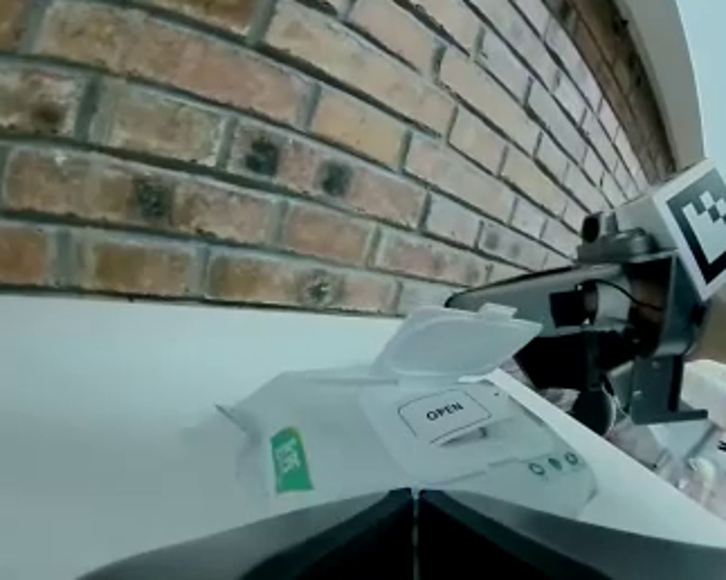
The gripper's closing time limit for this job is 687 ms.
**Question:** Say the depth of the small green label at pixel x=291, y=461. Answer in cm.
**Answer:** approximately 13.1cm

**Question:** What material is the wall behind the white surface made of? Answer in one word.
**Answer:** Brick

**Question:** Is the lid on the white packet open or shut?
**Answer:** It is open

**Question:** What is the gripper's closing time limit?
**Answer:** 687 ms

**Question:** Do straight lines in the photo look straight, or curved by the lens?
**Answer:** Curved by the lens

